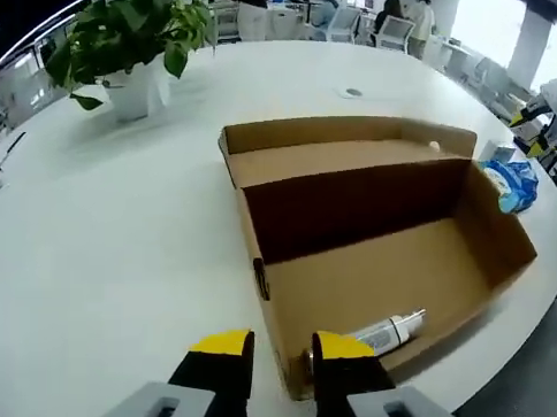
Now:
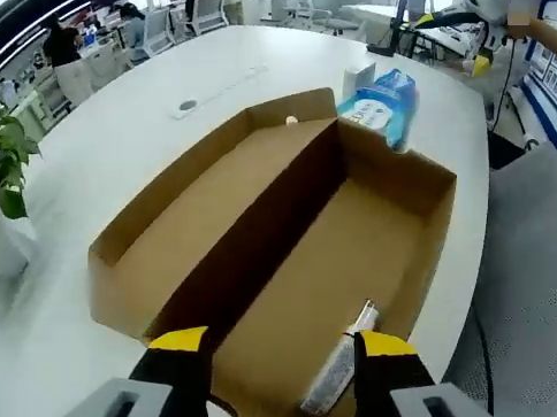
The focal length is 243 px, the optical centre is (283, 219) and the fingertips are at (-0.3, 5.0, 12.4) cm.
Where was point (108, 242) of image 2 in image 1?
[245, 134]
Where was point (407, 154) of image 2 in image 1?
[511, 215]
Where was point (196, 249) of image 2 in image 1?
[313, 167]
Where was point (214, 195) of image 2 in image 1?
[354, 153]
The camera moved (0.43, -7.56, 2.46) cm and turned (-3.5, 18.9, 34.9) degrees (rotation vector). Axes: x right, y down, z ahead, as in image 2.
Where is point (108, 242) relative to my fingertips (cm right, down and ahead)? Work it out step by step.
In image 1: (245, 134)
Lens distortion: too large to triangulate
Depth ~ 23.5 cm
Right of the camera ~ -21.0 cm
Down from the camera ~ 2.7 cm
Offset = (right, down, depth) - fingertips = (-21.0, 2.7, 23.5) - (-0.3, 5.0, 12.4) = (-20.7, -2.3, 11.1) cm
Would closing now pinch that exact spot? no
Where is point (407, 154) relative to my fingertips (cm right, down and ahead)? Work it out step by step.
In image 1: (511, 215)
Lens distortion: too large to triangulate
Depth ~ 23.3 cm
Right of the camera ~ 13.5 cm
Down from the camera ~ -7.1 cm
Offset = (right, down, depth) - fingertips = (13.5, -7.1, 23.3) - (-0.3, 5.0, 12.4) = (13.8, -12.1, 10.9) cm
Would closing now pinch that exact spot? no
